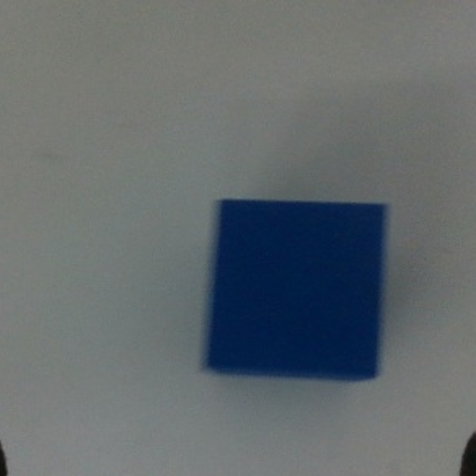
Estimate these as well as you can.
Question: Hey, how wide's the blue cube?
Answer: About 4.6 centimeters.

